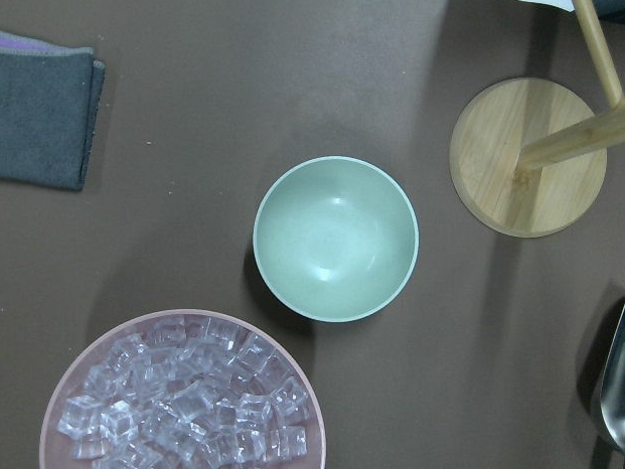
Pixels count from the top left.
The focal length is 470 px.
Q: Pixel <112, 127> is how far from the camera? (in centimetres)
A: 42.4 cm
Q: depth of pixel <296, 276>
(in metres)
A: 0.410 m
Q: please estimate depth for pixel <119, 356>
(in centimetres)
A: 34.7 cm
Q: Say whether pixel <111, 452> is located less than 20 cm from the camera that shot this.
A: Nope
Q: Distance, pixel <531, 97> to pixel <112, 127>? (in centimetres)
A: 39.0 cm
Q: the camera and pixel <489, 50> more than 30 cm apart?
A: Yep
